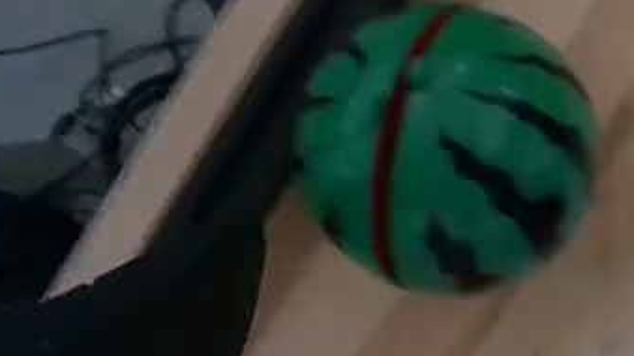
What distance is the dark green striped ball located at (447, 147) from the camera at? roughly 98 millimetres
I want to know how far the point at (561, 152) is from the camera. roughly 101 millimetres
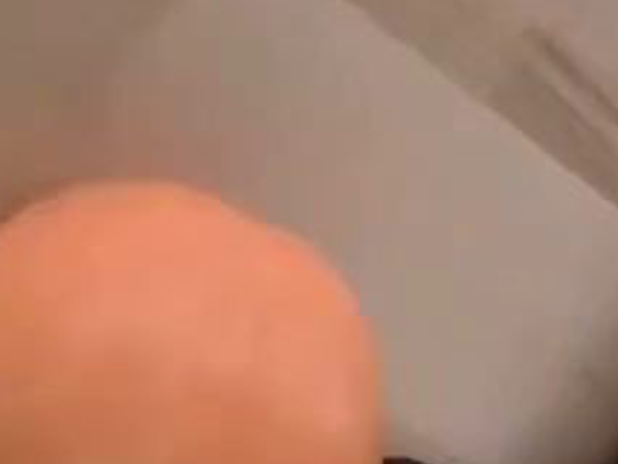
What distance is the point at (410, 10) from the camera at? roughly 134 millimetres
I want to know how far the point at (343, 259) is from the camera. roughly 140 millimetres
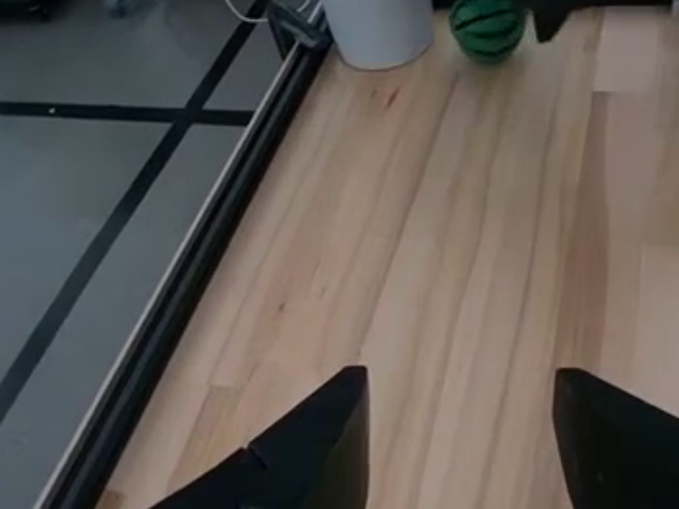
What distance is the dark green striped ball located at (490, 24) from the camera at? roughly 507 millimetres
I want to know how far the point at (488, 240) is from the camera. roughly 422 millimetres
